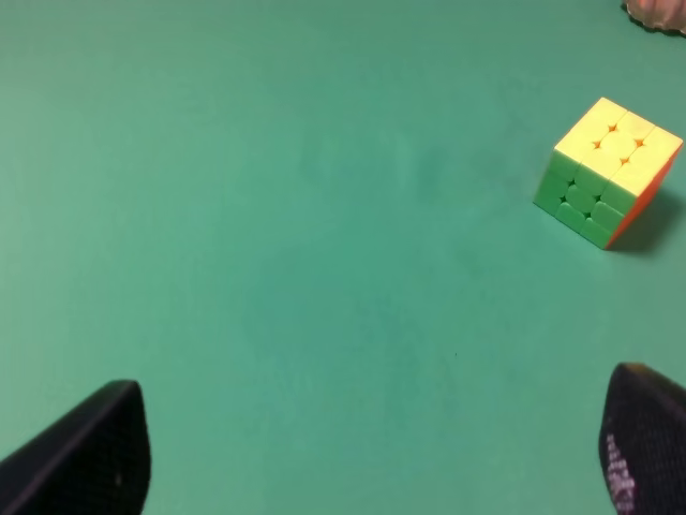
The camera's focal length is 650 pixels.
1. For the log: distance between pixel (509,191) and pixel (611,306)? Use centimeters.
9.9 cm
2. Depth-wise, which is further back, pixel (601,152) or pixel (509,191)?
pixel (509,191)
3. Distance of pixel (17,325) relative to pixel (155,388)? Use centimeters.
10.4 cm
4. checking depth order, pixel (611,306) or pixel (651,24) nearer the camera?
pixel (611,306)
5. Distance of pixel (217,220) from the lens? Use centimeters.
44.3 cm
